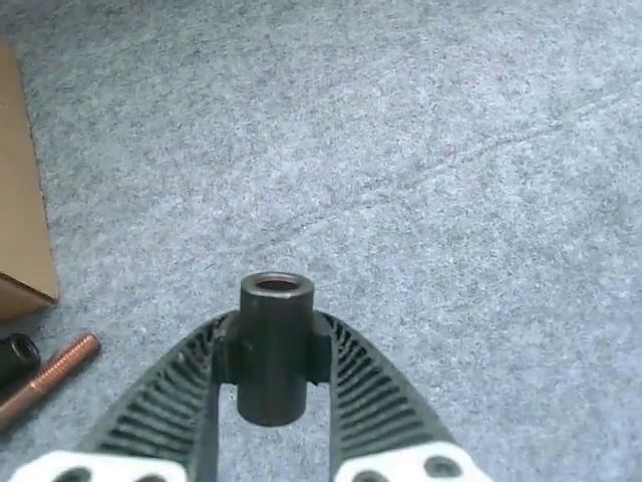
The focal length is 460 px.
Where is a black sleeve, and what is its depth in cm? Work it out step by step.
Location: (273, 376)
Opposite edges: (264, 425), (274, 272)
Span in the image = sqrt((274 - 264)^2 + (425 - 272)^2) = 153 px
Actual span: about 3.8 cm
Depth = focal length * actual span / span in the image = 460 * 3.8 / 153 = 11.4 cm
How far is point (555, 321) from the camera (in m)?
0.180
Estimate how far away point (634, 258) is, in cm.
18.6
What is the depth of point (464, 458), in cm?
7.7
